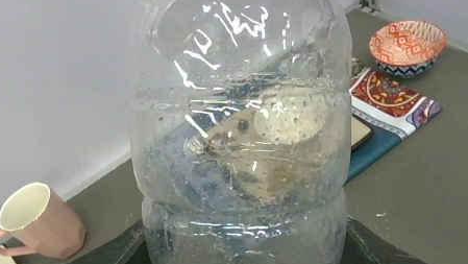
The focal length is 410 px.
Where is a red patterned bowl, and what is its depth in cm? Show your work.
Pixel: (408, 47)
Endpoints: (369, 49), (444, 49)
Size in pixels = 444 - 369 = 75 px
Actual size ~ 11.6 cm
Depth = focal length * actual size / size in pixels = 410 * 11.6 / 75 = 63.4 cm
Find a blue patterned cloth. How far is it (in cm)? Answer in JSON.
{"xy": [390, 110], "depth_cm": 64.4}
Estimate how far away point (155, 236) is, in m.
0.097
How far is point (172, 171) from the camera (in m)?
0.087
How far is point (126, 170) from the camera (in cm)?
73.7
